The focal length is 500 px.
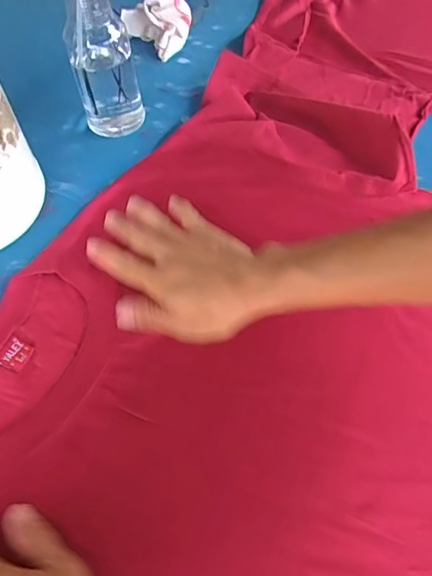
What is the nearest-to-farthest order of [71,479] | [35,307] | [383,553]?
[383,553]
[71,479]
[35,307]

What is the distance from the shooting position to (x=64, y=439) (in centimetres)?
38.0

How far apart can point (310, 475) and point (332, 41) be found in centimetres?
56.5

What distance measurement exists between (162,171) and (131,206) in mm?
77

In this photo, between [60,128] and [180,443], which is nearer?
[180,443]

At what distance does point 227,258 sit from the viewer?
404mm

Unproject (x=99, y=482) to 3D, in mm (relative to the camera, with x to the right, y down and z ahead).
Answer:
(-83, 139, 358)

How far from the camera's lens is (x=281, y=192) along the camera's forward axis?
1.660 ft

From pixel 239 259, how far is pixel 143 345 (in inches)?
4.22

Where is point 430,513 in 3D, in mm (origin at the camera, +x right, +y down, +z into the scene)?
(143, 150, 330)

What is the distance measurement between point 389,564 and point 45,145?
20.94 inches

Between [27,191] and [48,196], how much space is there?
0.084 feet

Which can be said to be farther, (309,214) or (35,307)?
(309,214)

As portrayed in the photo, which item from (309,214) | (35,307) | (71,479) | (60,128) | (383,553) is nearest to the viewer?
(383,553)

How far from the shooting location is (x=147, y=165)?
539mm

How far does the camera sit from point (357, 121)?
513 mm

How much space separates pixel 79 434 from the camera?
0.380 metres

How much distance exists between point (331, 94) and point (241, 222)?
234 millimetres

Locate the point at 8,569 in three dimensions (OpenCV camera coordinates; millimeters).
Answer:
(-128, 174, 311)

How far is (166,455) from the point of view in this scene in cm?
36.5

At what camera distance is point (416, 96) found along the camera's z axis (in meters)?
0.569

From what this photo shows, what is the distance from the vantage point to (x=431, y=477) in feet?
1.118

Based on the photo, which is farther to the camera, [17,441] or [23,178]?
[23,178]
